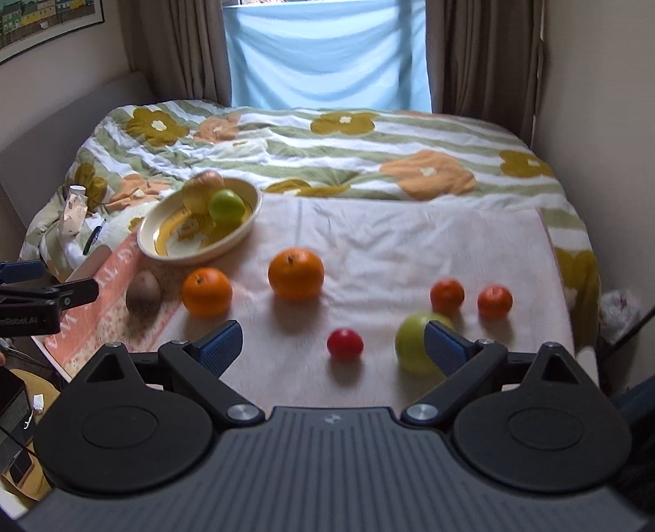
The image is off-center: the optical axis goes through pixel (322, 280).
Give me the signed offset of the green apple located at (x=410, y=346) from the camera along each of the axes x right, y down, z forward, in meters.
(0.066, 0.079, 0.239)
